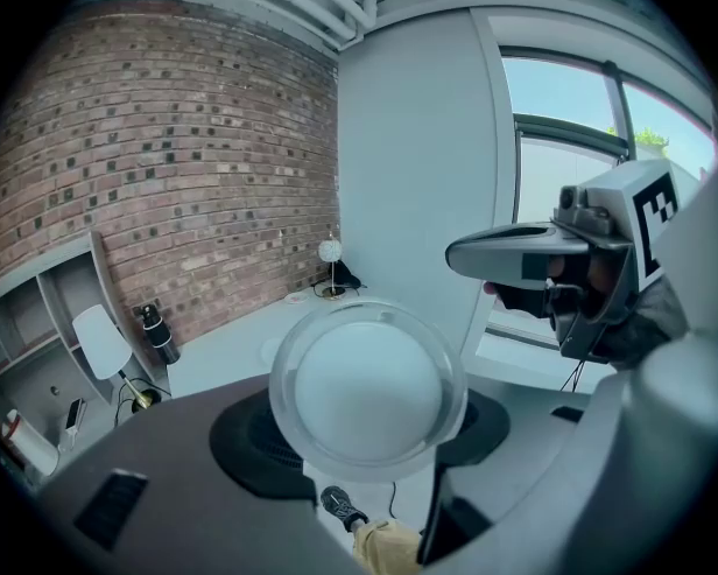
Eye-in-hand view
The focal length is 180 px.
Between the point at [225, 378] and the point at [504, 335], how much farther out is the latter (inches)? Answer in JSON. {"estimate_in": 24.0}
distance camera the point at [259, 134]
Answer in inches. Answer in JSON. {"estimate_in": 25.6}
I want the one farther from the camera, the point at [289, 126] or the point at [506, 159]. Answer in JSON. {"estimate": "point at [289, 126]"}
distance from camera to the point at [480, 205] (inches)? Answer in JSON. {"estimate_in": 30.5}
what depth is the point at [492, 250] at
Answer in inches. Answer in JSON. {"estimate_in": 3.8}
